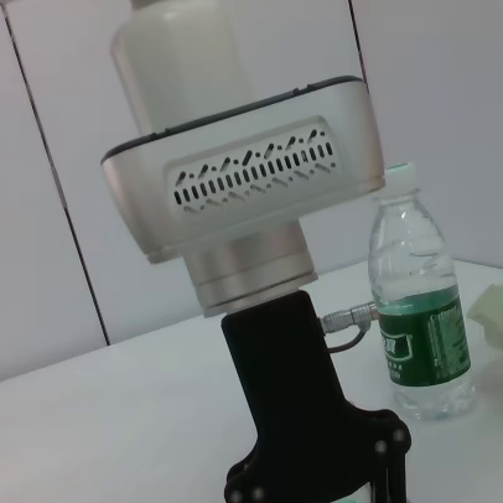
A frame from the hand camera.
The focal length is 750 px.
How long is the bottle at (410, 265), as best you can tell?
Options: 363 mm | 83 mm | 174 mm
174 mm
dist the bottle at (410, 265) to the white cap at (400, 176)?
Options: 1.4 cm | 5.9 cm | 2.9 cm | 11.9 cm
5.9 cm
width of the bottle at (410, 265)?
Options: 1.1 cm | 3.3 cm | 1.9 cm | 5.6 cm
5.6 cm
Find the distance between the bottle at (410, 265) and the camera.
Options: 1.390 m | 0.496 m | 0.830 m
0.496 m
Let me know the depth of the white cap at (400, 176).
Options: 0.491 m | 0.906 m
0.491 m
